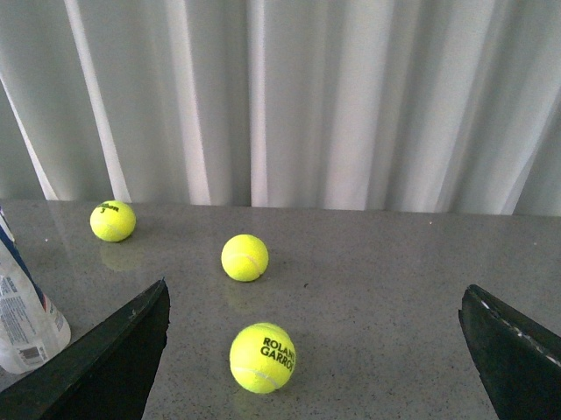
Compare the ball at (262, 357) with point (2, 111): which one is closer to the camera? I'd say the ball at (262, 357).
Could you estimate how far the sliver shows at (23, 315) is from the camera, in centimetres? 33.3 centimetres from the camera.
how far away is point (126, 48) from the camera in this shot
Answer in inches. About 23.0 inches.
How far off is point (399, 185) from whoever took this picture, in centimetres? Looks like 73.3 centimetres.
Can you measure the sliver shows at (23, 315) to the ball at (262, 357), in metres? Best guess: 0.234 metres.
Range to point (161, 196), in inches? 29.4 inches, roughly.
